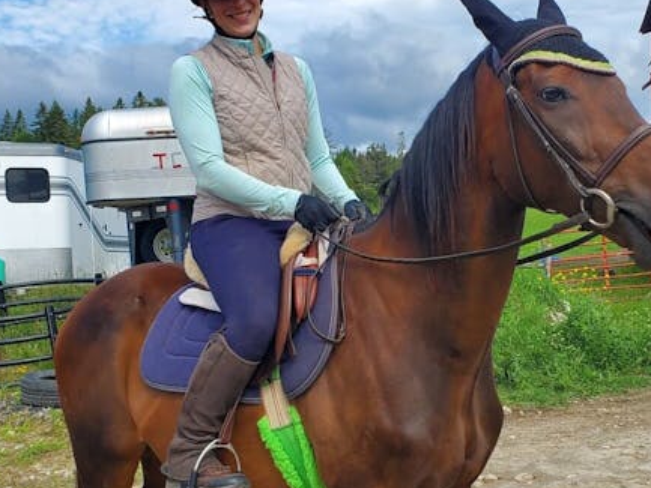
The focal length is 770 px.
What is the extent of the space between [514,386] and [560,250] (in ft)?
20.9

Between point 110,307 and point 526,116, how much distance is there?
2.11 meters

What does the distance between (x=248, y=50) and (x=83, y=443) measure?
1.89 metres

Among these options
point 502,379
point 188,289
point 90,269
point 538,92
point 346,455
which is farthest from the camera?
point 90,269

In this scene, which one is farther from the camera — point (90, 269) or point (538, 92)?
point (90, 269)

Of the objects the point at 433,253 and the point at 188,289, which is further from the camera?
the point at 188,289

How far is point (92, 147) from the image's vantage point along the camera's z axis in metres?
11.1

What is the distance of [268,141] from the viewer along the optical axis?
2965mm

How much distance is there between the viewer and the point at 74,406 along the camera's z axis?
3524mm

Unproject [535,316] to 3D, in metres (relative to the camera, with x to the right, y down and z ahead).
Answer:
(2.89, 0.99, 10.41)

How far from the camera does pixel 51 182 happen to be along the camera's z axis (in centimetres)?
1835

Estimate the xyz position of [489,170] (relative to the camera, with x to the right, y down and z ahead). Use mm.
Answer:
(514, -231, 2382)

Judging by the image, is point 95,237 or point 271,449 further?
point 95,237

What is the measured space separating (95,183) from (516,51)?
9.72 m

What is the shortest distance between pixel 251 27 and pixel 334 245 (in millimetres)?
946

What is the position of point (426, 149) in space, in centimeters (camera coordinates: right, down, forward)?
(33, -31, 253)

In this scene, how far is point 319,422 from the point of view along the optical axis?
103 inches

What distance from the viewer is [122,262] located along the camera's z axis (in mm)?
19227

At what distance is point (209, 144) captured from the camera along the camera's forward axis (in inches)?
111

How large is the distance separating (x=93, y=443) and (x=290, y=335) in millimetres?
1288

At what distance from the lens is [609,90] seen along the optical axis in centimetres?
213

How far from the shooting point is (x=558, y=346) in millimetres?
9074

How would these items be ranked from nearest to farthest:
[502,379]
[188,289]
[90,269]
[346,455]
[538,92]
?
[538,92] → [346,455] → [188,289] → [502,379] → [90,269]
